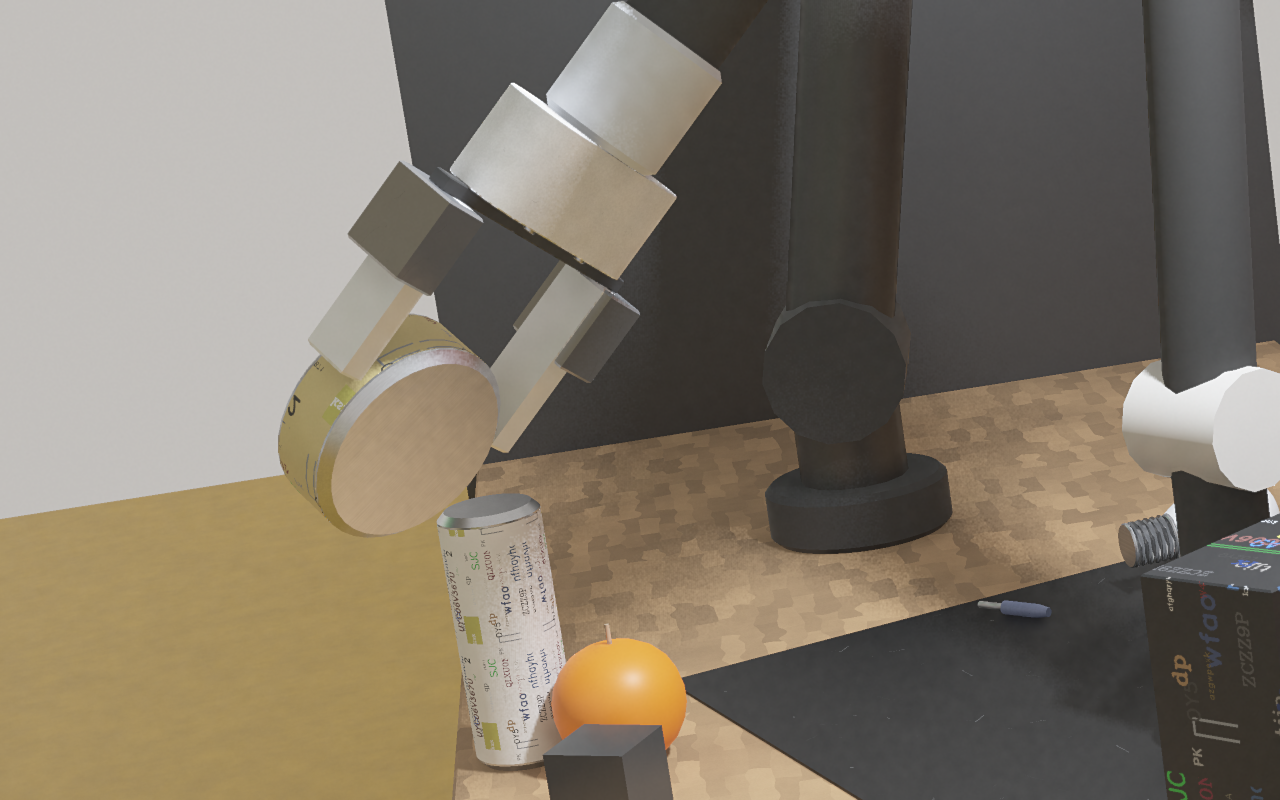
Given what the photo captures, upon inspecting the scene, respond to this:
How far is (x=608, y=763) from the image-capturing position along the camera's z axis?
1.41 metres

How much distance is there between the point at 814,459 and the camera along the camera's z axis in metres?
1.87

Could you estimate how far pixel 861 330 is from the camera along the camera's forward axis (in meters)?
1.83

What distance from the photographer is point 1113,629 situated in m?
1.61

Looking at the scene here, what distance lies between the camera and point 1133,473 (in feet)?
6.35

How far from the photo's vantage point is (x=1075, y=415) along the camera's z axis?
6.935ft

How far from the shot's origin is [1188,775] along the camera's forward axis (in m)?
1.16

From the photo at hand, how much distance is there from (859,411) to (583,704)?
405mm

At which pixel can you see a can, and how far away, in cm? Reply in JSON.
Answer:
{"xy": [391, 431], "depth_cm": 114.4}

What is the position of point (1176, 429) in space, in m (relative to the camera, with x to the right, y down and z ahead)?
(0.243, 0.013, 1.374)

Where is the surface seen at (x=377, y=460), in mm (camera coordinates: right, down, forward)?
(-99, 23, 1148)

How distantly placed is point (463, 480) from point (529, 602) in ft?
1.13

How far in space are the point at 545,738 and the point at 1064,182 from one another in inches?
33.14

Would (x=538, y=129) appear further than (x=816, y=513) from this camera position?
No

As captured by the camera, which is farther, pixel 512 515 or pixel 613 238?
pixel 512 515

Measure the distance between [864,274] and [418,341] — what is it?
728mm

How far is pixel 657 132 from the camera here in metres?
1.14

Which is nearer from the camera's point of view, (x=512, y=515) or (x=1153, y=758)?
(x=1153, y=758)
